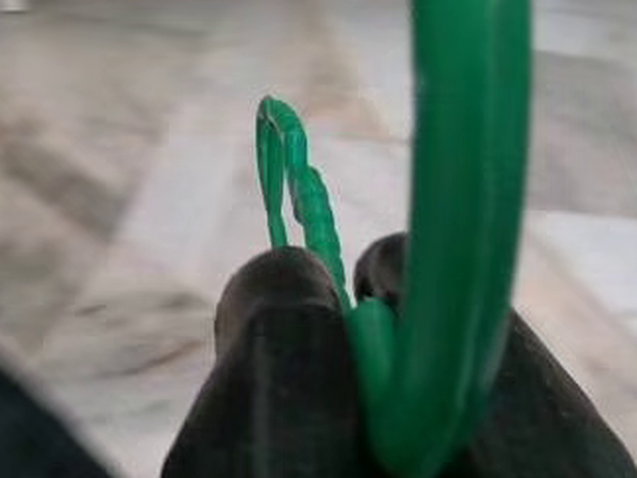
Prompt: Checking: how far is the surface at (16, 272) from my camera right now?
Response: around 89.3cm

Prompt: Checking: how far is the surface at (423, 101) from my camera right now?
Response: around 6.3cm

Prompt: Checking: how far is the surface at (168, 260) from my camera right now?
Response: around 91.9cm

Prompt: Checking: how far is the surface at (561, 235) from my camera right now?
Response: around 97.5cm

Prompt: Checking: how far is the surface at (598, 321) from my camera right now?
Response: around 90.7cm

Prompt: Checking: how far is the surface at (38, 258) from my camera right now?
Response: around 90.6cm

